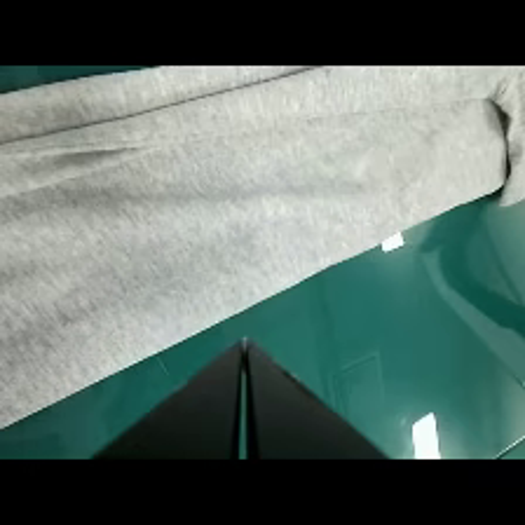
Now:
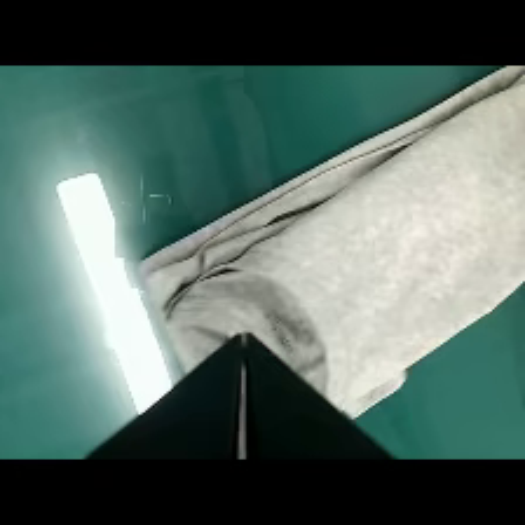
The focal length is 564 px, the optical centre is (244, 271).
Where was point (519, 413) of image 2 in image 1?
[335, 378]
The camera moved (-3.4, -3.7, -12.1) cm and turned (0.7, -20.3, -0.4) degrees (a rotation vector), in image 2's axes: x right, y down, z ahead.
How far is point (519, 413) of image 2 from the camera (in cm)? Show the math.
Same point in image 1: (335, 378)
Lens distortion: small
Without the rotation = (335, 378) rotated by (-0.7, 20.3, 0.4) degrees = (562, 402)
Parallax in x = 562 - 519 = 43 px
Pixels from centre = 562 - 244 = 318 px
Depth = (focal length * move right - pixels from centre * move ahead) / parallax = (564 * (-3.4) - 318 * (-12.1)) / 43 = (-1917.6 - (-3847.8)) / 43 = 1930.2 / 43 = 44.9 cm
